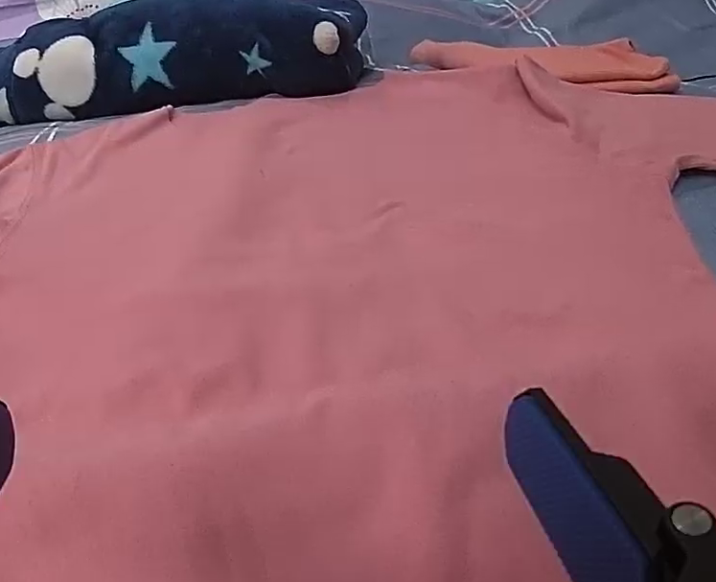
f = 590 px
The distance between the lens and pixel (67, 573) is 16 centimetres.
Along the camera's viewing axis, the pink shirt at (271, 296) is 26 centimetres out.
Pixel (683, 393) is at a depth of 22 centimetres.
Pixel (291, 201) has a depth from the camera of 31 centimetres.
